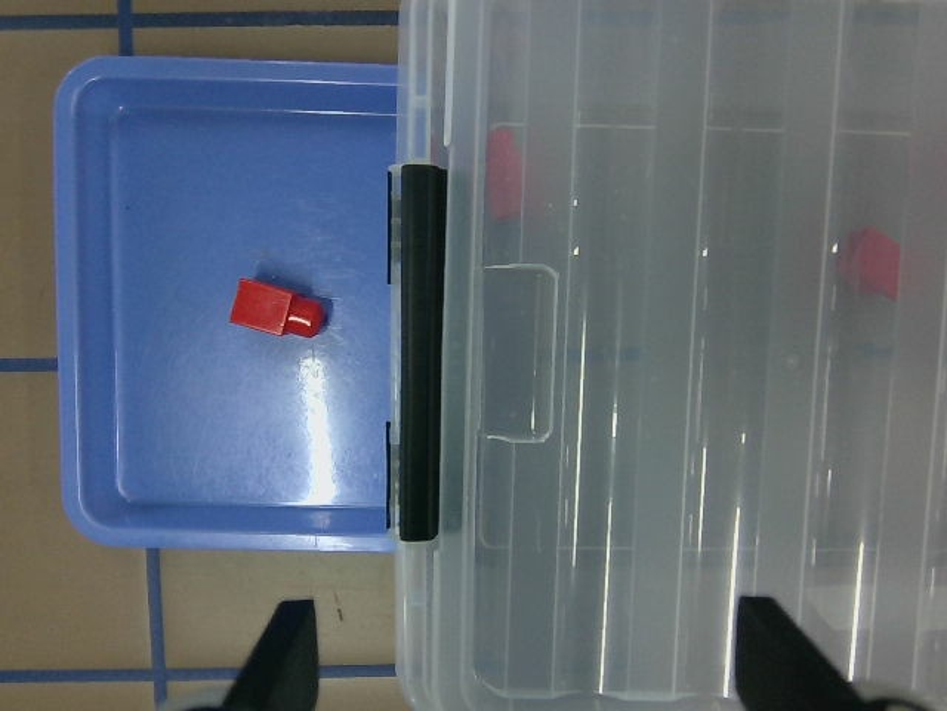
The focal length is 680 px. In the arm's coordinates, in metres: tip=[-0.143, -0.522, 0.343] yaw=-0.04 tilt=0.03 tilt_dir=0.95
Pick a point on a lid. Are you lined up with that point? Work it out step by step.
Lid: pixel (209, 174)
Spot straight below the gripper: (488, 397)
Error right in the picture ≈ -0.197 m
Error up in the picture ≈ 0.161 m
Picture right, in the arm's axes = (cos(yaw), sin(yaw)) = (cos(-0.04), sin(-0.04)) = (0.999, -0.040)
Picture up, in the arm's axes = (-sin(yaw), cos(yaw)) = (0.040, 0.999)
Move = error right × picture right + error up × picture up = -0.197 × (0.999, -0.040) + 0.161 × (0.040, 0.999) = (-0.190, 0.169) m
New position = tip + move = (-0.143, -0.522) + (-0.190, 0.169) = (-0.333, -0.353) m
Distance to move = √((-0.190)² + 0.169²) = 0.254 m
Lined up (within 0.02 m)? 0.254 ≥ 0.02, so no
